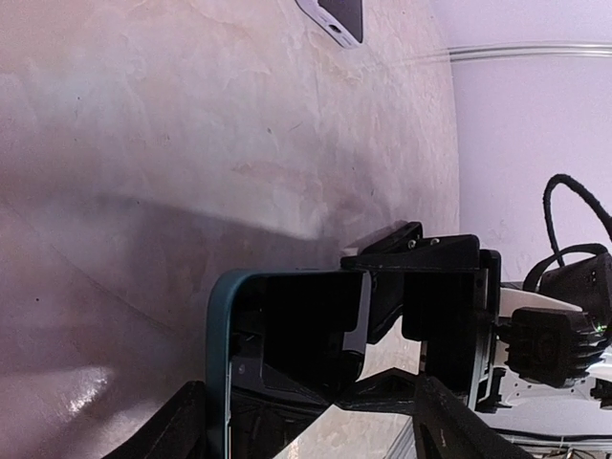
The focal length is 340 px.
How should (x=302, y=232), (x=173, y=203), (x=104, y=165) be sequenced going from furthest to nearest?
(x=302, y=232)
(x=173, y=203)
(x=104, y=165)

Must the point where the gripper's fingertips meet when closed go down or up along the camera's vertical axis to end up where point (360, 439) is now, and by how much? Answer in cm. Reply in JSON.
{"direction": "down", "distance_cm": 14.0}

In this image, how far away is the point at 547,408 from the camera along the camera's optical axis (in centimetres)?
63.7

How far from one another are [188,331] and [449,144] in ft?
2.047

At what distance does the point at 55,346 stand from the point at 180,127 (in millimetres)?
82

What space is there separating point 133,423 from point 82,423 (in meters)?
0.020

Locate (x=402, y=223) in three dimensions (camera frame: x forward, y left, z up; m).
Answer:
(0.323, -0.093, 0.007)

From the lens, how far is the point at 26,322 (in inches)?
2.59

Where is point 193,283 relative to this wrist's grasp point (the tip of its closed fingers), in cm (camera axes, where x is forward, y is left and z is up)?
(2.3, 4.2, 3.1)

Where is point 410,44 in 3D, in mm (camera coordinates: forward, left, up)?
(378, -134, 240)

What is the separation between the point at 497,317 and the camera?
0.608 ft

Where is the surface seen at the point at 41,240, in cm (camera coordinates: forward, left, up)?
(7.1, 7.1, -0.3)

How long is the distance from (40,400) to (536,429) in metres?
1.023

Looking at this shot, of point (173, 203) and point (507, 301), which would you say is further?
point (507, 301)

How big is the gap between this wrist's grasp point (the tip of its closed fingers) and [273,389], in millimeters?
18

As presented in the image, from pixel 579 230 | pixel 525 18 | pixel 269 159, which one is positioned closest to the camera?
pixel 269 159

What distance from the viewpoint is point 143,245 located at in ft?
0.327

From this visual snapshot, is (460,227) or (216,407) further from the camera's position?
(460,227)

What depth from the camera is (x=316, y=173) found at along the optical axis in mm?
188

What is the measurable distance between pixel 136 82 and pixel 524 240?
840 millimetres

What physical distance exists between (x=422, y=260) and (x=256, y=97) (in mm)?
123

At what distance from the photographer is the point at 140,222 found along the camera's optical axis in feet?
0.322

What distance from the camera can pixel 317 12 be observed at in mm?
171

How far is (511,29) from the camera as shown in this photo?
1.944 ft

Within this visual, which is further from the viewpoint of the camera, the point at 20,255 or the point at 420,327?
the point at 420,327

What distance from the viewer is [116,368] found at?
0.089 m

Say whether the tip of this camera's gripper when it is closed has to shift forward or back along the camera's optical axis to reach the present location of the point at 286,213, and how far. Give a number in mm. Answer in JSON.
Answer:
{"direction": "forward", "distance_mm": 70}
